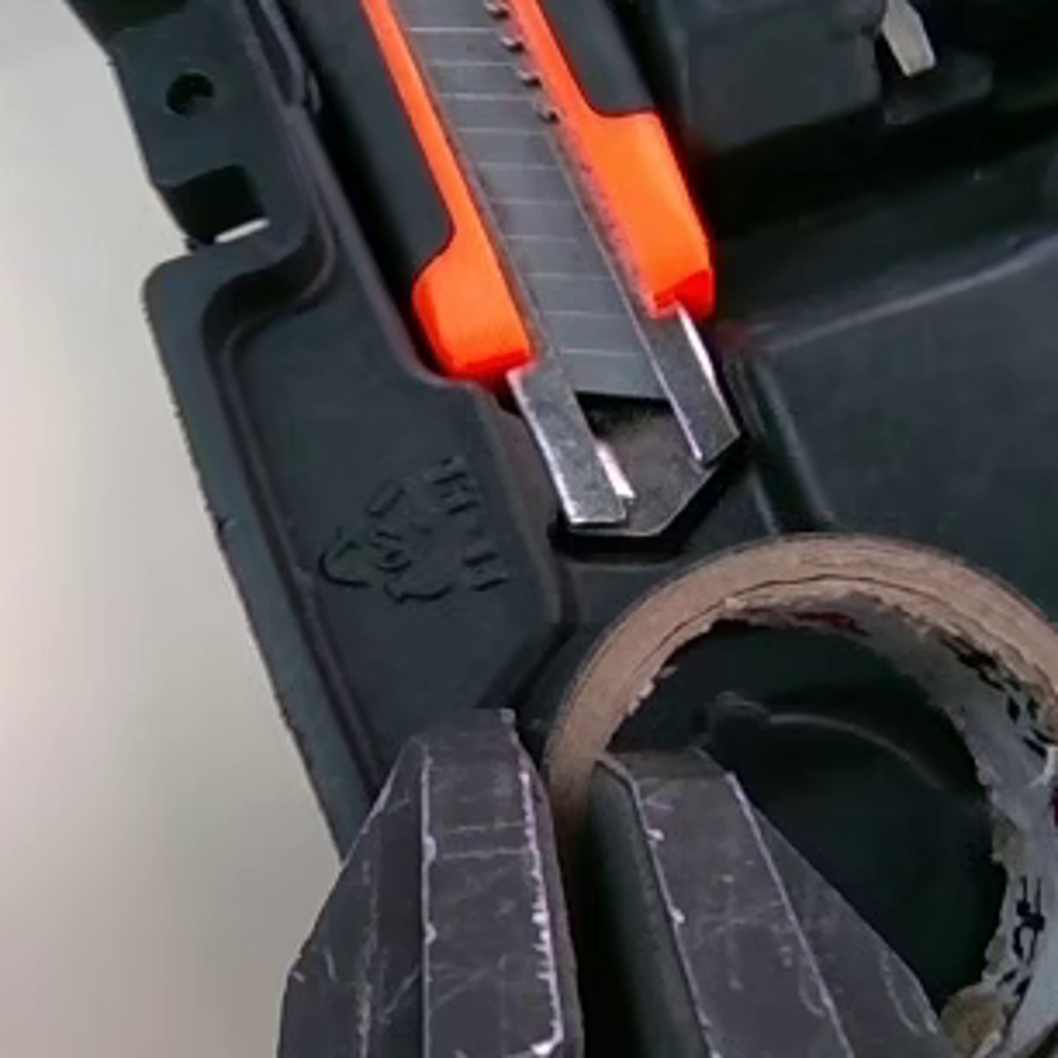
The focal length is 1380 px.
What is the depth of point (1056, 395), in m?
0.117
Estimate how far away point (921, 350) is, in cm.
12.1
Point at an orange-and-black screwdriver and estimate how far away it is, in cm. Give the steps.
Position in the image: (485, 101)
Edges: (381, 244), (651, 104)
Size in the image = sqrt((651 - 381)^2 + (244 - 104)^2) = 304 px
True size ≈ 2.9 cm
Depth = focal length * true size / size in the image = 1380 * 2.9 / 304 = 13.2 cm
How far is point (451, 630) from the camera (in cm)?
11.6
